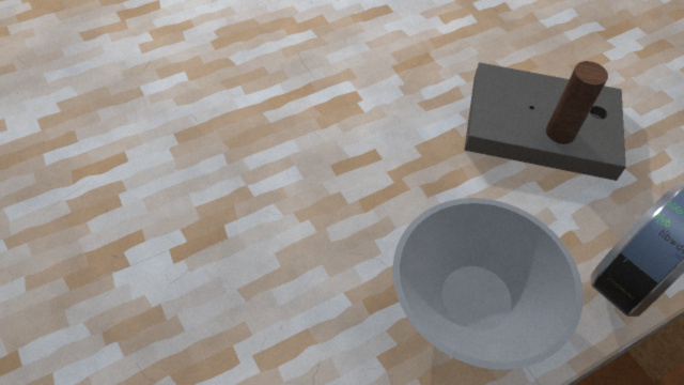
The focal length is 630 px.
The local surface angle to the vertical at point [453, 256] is 49 degrees.
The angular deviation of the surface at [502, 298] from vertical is 90 degrees.
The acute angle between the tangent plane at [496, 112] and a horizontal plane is 0 degrees.
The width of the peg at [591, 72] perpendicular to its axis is 2.2 cm.
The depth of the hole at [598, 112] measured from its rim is 0.9 cm.
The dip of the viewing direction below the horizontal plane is 55 degrees.
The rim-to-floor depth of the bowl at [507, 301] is 2.9 cm.
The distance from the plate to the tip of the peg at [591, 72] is 6.1 cm.
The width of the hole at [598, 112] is 1.4 cm.
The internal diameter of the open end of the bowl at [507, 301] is 10.5 cm.
